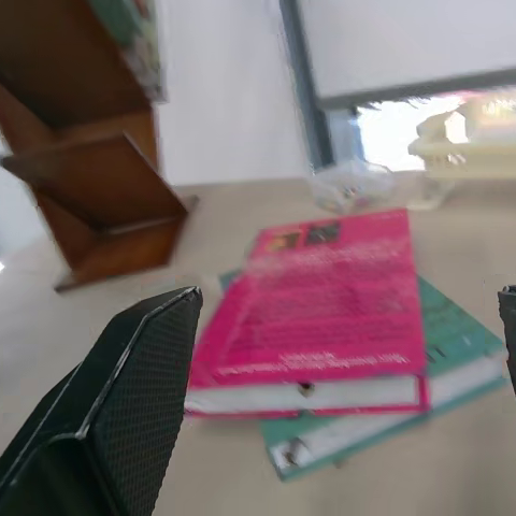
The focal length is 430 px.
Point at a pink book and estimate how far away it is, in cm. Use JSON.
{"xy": [316, 328], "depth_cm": 27.6}
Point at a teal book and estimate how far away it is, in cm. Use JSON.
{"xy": [464, 352], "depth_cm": 27.5}
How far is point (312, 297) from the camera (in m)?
0.313
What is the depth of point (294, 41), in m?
0.868
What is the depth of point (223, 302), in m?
0.341
